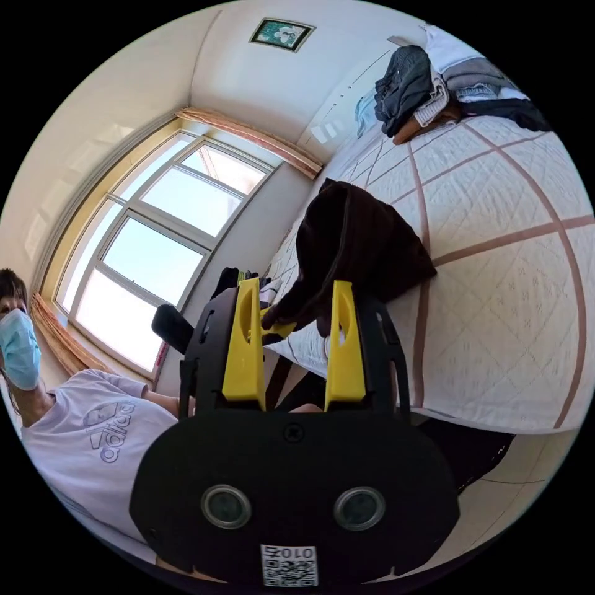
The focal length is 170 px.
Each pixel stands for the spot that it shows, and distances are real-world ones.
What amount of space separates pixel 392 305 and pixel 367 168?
57.6 cm

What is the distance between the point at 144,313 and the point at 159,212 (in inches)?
36.25

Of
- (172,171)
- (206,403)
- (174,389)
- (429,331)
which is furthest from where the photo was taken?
(172,171)

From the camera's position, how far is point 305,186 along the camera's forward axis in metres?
1.58

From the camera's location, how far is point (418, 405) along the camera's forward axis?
12.4 centimetres

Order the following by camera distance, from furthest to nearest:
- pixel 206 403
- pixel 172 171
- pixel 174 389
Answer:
1. pixel 172 171
2. pixel 174 389
3. pixel 206 403

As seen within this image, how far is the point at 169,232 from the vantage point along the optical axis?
121.2cm

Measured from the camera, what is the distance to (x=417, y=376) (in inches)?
5.19

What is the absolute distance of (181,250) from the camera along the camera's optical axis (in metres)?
1.28

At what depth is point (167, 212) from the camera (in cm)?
121.0

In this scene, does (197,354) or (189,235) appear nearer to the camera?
(197,354)

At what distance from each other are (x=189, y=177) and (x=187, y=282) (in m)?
1.17

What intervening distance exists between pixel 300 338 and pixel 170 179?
2105mm

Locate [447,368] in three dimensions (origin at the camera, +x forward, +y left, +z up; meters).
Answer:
(0.109, -0.125, -0.054)

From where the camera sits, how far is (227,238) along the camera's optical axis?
1.27m

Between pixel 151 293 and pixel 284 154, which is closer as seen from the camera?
pixel 151 293

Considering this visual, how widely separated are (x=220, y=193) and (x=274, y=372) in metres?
1.80

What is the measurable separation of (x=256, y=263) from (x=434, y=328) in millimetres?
1337

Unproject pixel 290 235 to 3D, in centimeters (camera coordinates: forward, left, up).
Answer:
(112.4, 5.6, 47.1)

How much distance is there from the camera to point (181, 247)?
4.202ft

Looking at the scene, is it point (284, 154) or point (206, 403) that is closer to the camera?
point (206, 403)

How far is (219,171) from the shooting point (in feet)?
4.85

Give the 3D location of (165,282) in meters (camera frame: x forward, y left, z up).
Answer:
(1.210, 1.127, 0.189)
